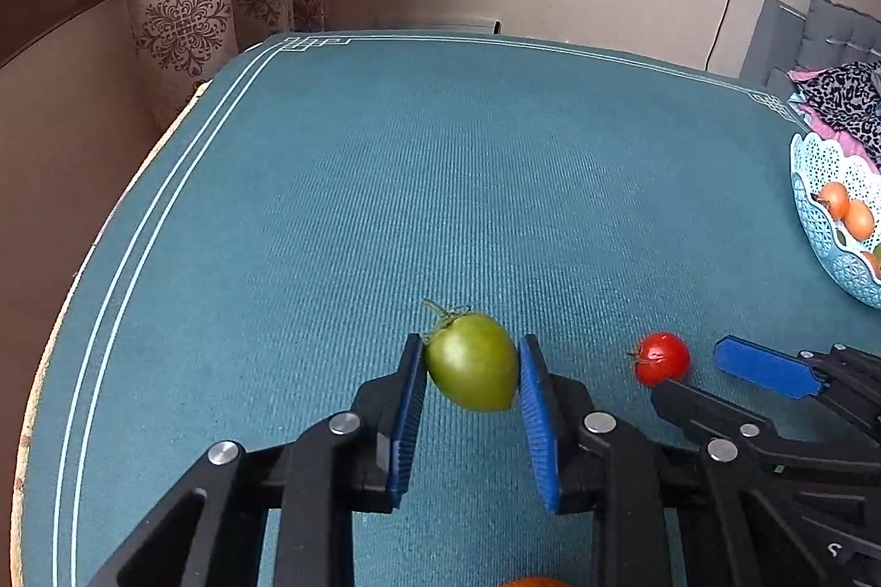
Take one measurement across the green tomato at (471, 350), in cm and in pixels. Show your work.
Physical size ≈ 3.0 cm
Opposite edges: (470, 312), (473, 410)
Size in pixels = √((473 − 470)² + (410 − 312)²) = 98 px
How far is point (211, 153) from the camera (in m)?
0.246
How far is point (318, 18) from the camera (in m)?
0.884
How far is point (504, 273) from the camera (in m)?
0.211
